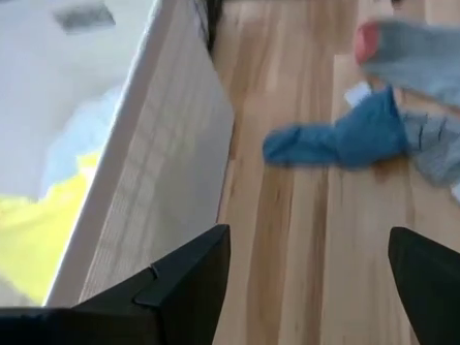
Euclidean distance to the gripper's fingertips: which is larger, that of the sock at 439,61 or that of the blue cloth at 364,138? Name the object.
(1) the blue cloth
(2) the sock

2

Moving right, would the gripper be retreating from the yellow cloth at 20,227?
(1) Yes
(2) No

1

Going from the grey cloth at 451,148 to the blue cloth at 364,138, what are the camera-frame left/right, up/down and forward/back distances?
(1) right by 9 centimetres; up by 1 centimetre; forward by 2 centimetres
(2) left by 9 centimetres; up by 1 centimetre; forward by 2 centimetres

2

with the yellow cloth at 20,227 as reference, is the grey cloth at 451,148 up or down in the image
(1) up
(2) down

1

If someone dragged the sock to the yellow cloth at 20,227, would that drag bring the object closer to the camera or farther from it?
(1) closer
(2) farther

1

